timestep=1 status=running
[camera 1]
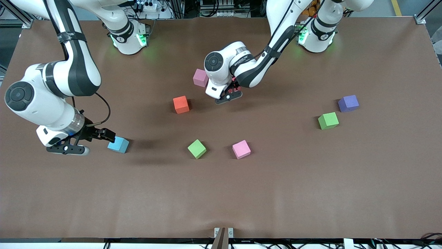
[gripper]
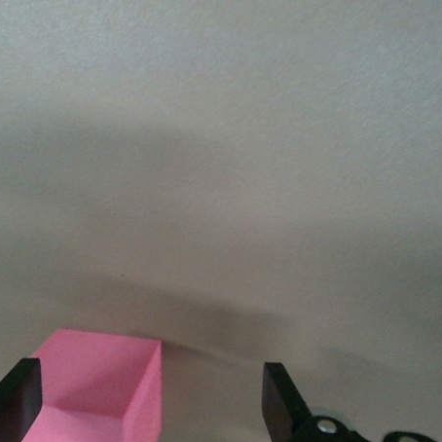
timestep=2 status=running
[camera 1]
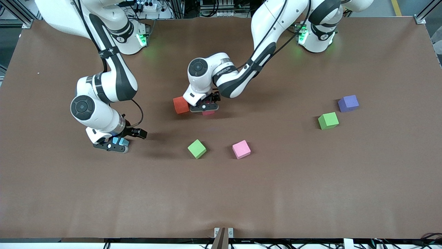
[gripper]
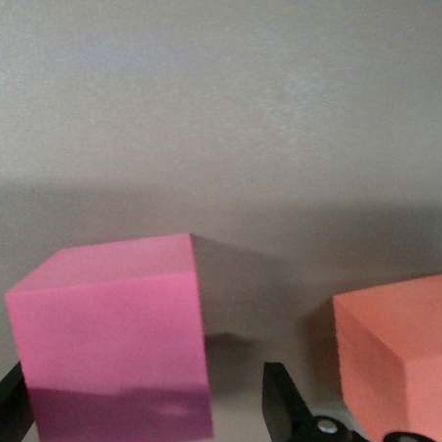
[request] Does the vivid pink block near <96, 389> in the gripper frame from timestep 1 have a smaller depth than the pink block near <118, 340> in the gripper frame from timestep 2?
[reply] no
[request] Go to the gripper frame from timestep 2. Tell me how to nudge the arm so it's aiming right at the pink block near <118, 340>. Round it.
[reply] left 1 cm and up 4 cm
